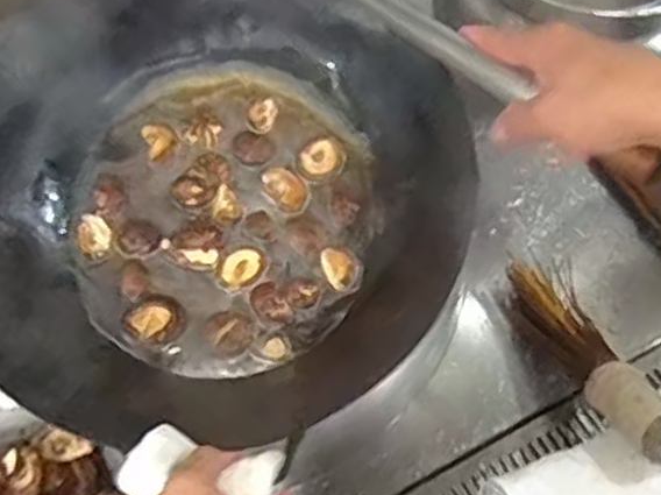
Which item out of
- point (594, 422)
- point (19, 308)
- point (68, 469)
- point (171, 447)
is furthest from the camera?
point (594, 422)

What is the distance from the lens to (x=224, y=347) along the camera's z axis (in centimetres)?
72.3

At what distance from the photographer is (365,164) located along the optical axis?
786 mm

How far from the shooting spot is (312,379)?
72.4 centimetres

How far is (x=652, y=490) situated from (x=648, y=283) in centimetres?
28.3

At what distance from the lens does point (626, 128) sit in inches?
18.51

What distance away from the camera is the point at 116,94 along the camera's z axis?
803 millimetres

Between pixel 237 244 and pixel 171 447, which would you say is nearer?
pixel 171 447

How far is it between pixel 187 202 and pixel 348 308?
17.6 centimetres

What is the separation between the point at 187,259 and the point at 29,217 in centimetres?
14.1

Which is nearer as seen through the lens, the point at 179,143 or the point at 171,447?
the point at 171,447

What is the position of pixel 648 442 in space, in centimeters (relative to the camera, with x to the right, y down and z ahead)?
(27.5, 16.8, 70.5)

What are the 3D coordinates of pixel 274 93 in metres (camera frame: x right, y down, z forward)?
(-0.054, -0.149, 0.809)

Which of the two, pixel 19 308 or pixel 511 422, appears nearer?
pixel 19 308

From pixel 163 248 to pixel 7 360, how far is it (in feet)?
0.56

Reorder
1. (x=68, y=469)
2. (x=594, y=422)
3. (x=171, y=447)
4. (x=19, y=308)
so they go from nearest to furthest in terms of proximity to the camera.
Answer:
(x=171, y=447) → (x=19, y=308) → (x=68, y=469) → (x=594, y=422)

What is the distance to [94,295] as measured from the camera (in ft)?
2.43

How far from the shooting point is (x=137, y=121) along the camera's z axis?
80.2cm

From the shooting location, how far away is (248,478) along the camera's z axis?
583 millimetres

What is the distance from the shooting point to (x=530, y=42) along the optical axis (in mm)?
538

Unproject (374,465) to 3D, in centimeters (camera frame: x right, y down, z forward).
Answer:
(4.5, 21.9, 84.7)

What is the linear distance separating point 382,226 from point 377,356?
0.12m

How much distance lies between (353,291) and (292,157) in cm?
14.2
